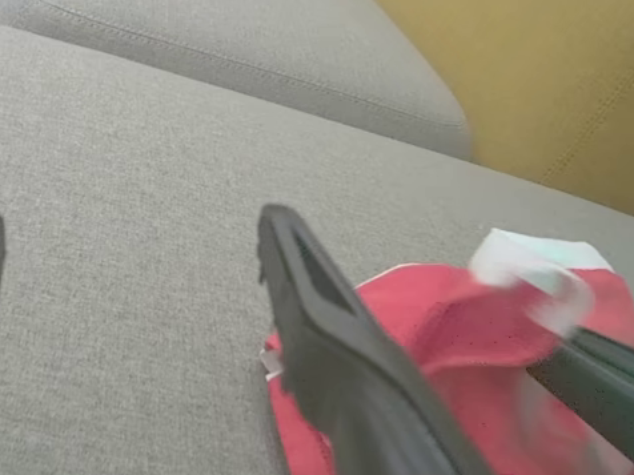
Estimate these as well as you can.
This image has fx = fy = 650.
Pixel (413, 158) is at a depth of 52.3 centimeters.
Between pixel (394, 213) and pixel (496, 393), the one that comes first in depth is pixel (496, 393).
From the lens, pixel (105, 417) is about 21.7 centimeters away.
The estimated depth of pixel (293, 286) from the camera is 8.9 centimeters.
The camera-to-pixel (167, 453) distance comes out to 22.0 centimeters.
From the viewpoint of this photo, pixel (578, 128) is 77.2 centimeters away.
